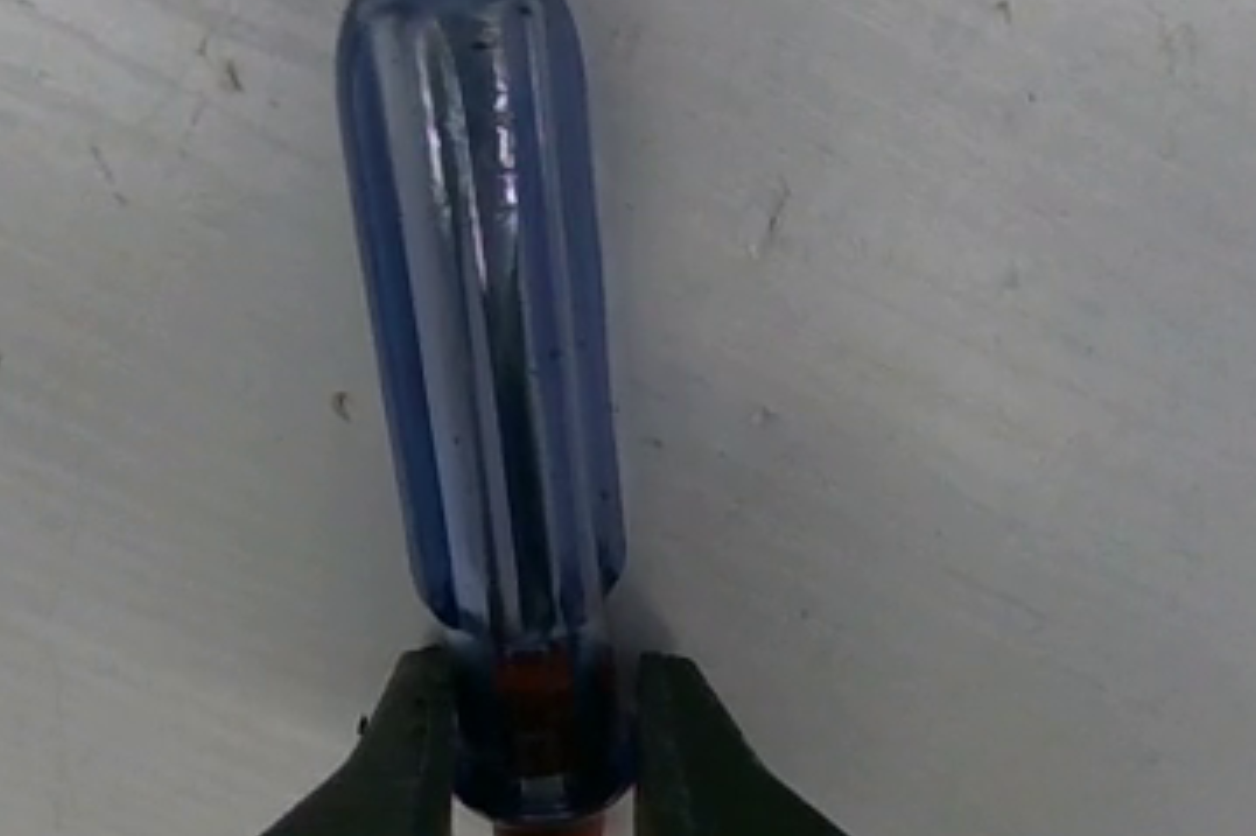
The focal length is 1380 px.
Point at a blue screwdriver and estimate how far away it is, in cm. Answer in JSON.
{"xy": [456, 50], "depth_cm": 10.7}
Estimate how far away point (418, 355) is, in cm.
11.9
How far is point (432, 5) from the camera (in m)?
0.107
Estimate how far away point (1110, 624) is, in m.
0.144
